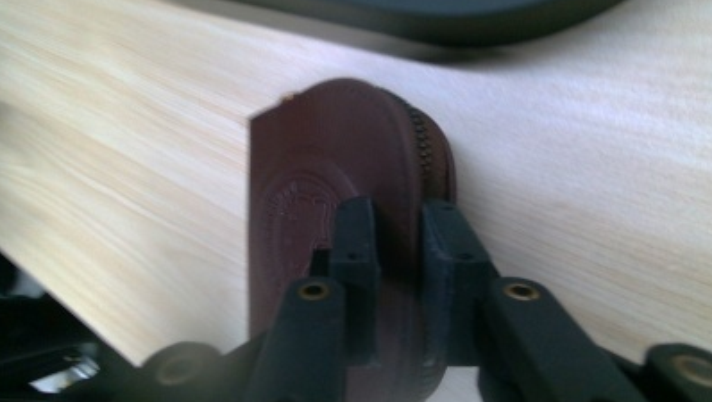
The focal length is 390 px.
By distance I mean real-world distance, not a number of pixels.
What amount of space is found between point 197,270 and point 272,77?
0.103m

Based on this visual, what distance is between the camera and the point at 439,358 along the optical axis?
8.2 cm

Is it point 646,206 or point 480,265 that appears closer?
point 480,265

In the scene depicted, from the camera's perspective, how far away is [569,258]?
12.6 centimetres

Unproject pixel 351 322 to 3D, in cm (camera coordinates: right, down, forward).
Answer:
(-0.1, 2.4, 7.6)

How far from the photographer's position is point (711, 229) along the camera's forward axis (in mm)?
111

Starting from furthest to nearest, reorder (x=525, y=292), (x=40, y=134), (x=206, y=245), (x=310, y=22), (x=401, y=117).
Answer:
(x=40, y=134) → (x=206, y=245) → (x=310, y=22) → (x=401, y=117) → (x=525, y=292)

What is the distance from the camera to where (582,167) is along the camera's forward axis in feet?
0.407

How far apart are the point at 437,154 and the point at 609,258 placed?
66 mm

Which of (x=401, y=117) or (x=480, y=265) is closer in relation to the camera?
(x=480, y=265)

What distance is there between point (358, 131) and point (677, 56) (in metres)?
0.096

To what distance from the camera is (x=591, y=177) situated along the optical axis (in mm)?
123

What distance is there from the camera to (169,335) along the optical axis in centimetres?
20.7

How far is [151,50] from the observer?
0.680ft

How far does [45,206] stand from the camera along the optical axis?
25.5cm

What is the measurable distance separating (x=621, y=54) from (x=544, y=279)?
7.5 centimetres

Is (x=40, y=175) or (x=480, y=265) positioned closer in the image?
(x=480, y=265)

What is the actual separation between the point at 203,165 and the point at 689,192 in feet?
0.630

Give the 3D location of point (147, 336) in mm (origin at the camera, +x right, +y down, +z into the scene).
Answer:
(-115, 76, 215)

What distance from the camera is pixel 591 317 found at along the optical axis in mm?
123

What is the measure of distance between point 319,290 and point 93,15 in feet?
0.811

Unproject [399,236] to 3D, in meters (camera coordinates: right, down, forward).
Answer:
(0.011, 0.009, 0.097)

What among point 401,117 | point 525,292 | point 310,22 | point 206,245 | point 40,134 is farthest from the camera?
point 40,134
